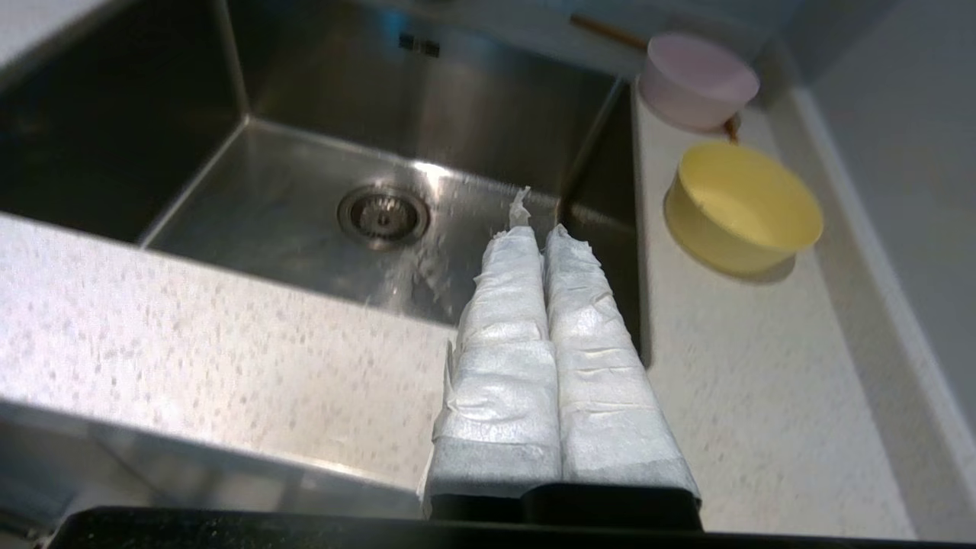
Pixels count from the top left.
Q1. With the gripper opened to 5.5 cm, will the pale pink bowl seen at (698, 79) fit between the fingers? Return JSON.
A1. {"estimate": false}

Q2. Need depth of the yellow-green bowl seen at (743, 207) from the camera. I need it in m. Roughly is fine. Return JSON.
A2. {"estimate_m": 0.42}

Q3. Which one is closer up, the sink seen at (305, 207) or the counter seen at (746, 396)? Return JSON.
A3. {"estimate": "counter"}

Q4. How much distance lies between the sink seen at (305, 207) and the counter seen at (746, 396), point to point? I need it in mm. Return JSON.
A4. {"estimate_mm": 544}

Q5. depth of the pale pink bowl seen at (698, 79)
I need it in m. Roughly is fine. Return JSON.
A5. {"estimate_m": 0.50}

